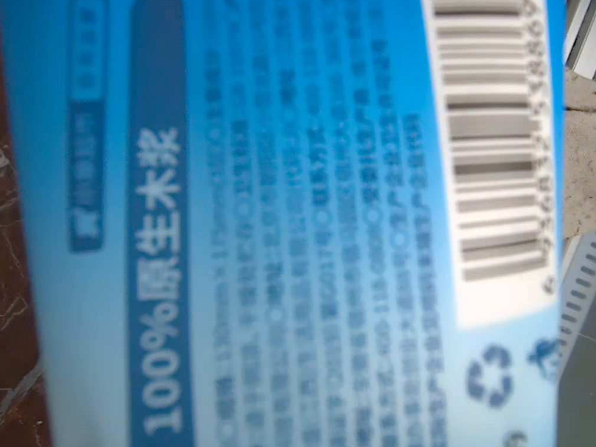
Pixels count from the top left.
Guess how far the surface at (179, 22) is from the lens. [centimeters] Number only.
5.4
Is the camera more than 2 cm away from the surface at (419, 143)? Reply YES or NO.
YES.
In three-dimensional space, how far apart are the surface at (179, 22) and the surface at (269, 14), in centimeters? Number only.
1.3
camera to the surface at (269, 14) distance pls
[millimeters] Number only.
54
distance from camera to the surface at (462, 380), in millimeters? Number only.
60
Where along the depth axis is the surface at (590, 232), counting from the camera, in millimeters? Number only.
333
